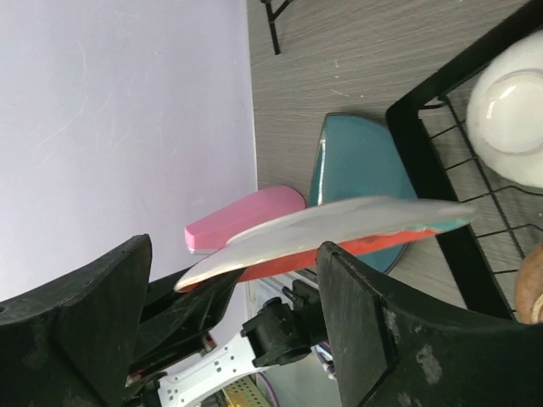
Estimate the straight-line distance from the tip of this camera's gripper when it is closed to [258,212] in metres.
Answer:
0.457

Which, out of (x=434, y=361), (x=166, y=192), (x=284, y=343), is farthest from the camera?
(x=166, y=192)

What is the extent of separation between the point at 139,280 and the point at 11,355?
0.075 meters

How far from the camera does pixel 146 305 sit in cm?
28.4

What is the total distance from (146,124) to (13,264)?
1.157 ft

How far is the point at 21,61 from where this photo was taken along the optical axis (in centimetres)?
57.4

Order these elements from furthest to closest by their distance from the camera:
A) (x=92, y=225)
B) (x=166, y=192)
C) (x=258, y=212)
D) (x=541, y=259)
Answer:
1. (x=166, y=192)
2. (x=92, y=225)
3. (x=258, y=212)
4. (x=541, y=259)

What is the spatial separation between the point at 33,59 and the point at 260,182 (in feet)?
1.514

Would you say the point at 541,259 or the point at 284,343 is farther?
the point at 284,343

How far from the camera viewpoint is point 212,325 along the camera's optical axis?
32.9cm

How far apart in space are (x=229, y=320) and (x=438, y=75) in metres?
0.723

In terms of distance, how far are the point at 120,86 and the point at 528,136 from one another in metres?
0.634

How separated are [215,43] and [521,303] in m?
0.683

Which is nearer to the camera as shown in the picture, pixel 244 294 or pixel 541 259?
pixel 541 259

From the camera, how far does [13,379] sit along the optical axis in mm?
57

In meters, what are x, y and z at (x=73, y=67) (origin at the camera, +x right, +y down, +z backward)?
(-0.350, -0.241, -0.617)

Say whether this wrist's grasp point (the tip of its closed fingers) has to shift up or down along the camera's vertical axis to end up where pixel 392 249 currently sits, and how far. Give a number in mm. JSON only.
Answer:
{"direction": "down", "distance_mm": 39}

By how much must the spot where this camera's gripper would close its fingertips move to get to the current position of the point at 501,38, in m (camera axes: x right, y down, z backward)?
(0.190, -0.142, -0.144)

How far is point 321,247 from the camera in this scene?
0.144 m

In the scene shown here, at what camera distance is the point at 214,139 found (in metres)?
0.780

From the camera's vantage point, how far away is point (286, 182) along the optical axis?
67.4 centimetres

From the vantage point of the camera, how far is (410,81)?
1.397 ft

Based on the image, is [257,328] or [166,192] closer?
[257,328]

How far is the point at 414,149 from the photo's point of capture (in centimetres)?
37.3

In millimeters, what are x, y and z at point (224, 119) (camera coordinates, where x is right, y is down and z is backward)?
(-102, -180, -783)

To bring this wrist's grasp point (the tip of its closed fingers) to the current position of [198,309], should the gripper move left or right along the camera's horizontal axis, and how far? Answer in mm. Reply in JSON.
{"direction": "left", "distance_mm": 47}

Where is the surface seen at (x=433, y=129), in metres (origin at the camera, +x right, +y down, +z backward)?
(0.174, -0.081, -0.413)
